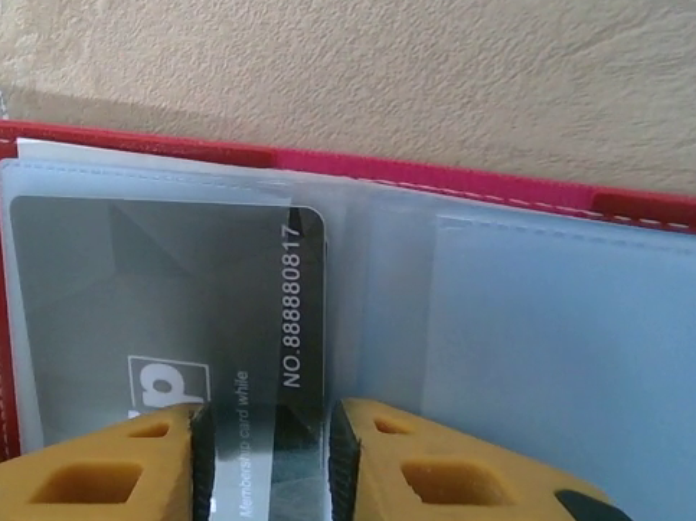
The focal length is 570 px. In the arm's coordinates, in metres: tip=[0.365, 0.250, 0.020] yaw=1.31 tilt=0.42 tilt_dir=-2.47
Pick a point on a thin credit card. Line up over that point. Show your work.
Thin credit card: at (163, 304)
Going straight down, the gripper lands at: (278, 420)
Offset right in the picture: about -0.019 m
Offset up in the picture: about 0.020 m
Picture right, in the arm's axes = (cos(yaw), sin(yaw)) = (cos(1.31), sin(1.31)) = (0.258, 0.966)
Picture up, in the arm's axes = (-sin(yaw), cos(yaw)) = (-0.966, 0.258)
Move = offset right * picture right + offset up * picture up = -0.019 * (0.258, 0.966) + 0.020 * (-0.966, 0.258) = (-0.024, -0.013) m
Goal = tip + move = (0.365, 0.250) + (-0.024, -0.013) = (0.341, 0.237) m
Length of the move = sqrt((-0.024)^2 + (-0.013)^2) = 0.027 m
Lined up already (within 0.02 m)? 0.027 >= 0.02, so no
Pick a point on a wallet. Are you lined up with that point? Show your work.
Wallet: at (548, 318)
Going straight down, the gripper lands at: (278, 420)
Offset right in the picture: about 0.039 m
Offset up in the picture: about 0.023 m
Picture right, in the arm's axes = (cos(yaw), sin(yaw)) = (cos(1.31), sin(1.31)) = (0.258, 0.966)
Picture up, in the arm's axes = (-sin(yaw), cos(yaw)) = (-0.966, 0.258)
Move = offset right * picture right + offset up * picture up = 0.039 * (0.258, 0.966) + 0.023 * (-0.966, 0.258) = (-0.012, 0.044) m
Goal = tip + move = (0.365, 0.250) + (-0.012, 0.044) = (0.353, 0.294) m
Length of the move = sqrt((-0.012)^2 + 0.044^2) = 0.046 m
Lined up (within 0.02 m)? 0.046 >= 0.02, so no
